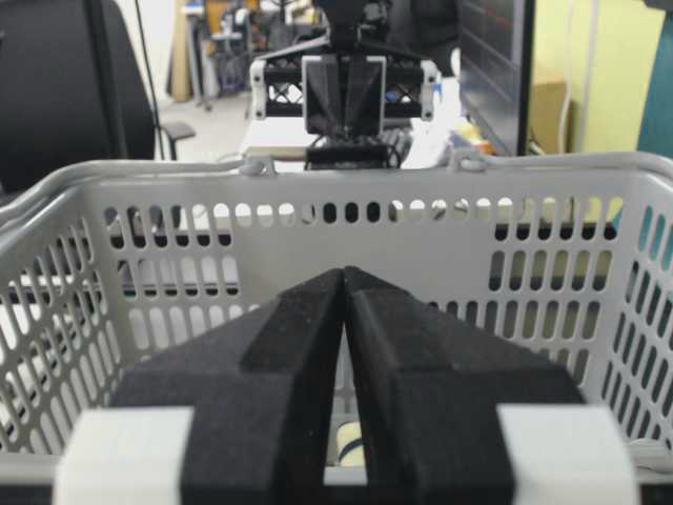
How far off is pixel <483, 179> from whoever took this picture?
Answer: 18.4 inches
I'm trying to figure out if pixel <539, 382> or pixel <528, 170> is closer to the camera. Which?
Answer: pixel <539, 382>
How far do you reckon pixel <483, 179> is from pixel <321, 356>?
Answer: 14.5 inches
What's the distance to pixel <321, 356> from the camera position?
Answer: 4.8 inches
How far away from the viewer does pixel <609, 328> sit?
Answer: 20.0 inches
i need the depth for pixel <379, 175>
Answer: 18.5 inches
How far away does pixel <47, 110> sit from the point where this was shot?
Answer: 64.9 inches
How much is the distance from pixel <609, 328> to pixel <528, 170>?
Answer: 5.5 inches
